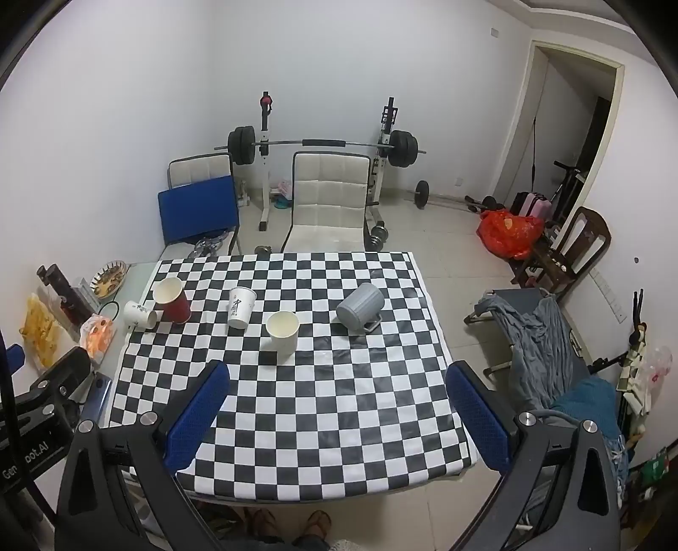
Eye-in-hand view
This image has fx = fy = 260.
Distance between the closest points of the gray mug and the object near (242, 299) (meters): 0.211 metres
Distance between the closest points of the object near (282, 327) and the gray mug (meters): 0.109 metres
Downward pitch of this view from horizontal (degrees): 46 deg
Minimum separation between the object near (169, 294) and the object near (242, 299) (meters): 0.113 metres
